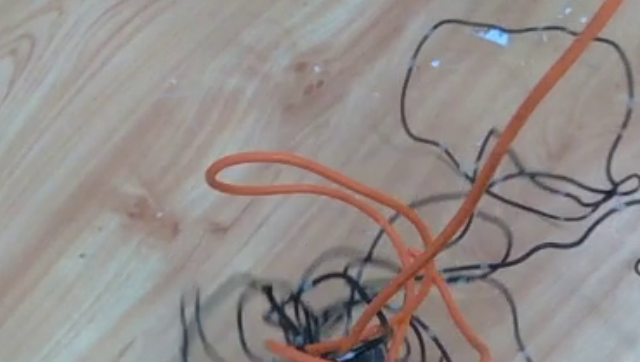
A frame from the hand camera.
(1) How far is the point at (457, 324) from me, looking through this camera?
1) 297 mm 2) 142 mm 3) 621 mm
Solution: 1
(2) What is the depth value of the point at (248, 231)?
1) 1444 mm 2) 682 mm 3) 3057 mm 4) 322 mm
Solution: 4
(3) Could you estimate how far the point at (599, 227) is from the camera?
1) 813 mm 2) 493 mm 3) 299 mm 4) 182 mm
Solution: 3
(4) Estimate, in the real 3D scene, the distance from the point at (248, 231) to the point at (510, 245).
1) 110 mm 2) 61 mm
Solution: 1
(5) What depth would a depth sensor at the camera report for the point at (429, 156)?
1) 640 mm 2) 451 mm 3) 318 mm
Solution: 3
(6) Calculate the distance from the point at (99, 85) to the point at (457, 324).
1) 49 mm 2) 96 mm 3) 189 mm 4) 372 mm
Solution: 3
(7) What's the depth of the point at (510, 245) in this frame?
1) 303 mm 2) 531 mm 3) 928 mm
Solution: 1
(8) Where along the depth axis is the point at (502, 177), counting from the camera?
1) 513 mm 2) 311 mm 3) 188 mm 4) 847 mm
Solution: 2
